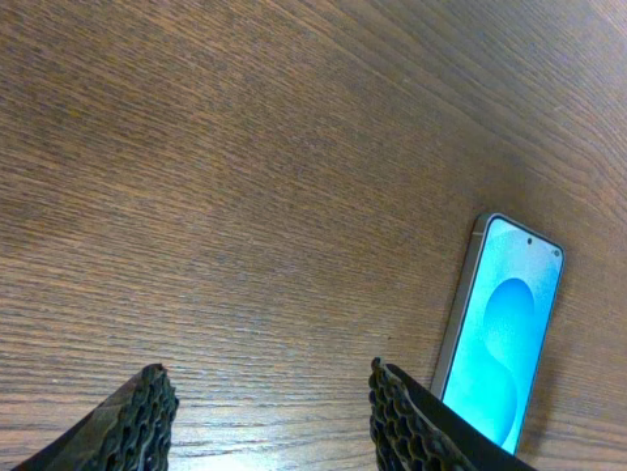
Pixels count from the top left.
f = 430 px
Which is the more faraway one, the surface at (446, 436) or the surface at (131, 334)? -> surface at (131, 334)
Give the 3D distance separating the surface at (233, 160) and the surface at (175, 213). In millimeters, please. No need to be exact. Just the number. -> 27
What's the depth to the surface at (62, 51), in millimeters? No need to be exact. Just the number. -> 112
